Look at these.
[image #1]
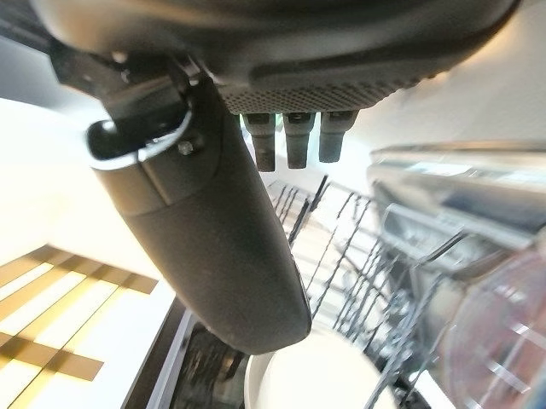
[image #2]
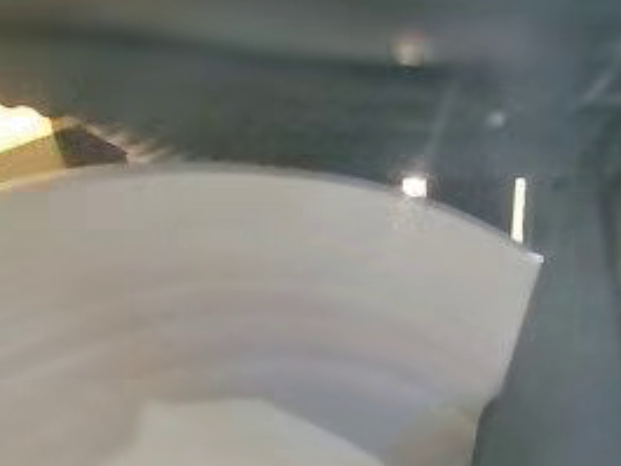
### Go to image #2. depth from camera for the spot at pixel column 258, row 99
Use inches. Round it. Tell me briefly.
Close to 3 inches.

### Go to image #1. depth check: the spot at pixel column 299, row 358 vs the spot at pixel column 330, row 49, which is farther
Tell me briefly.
That would be the spot at pixel column 299, row 358.

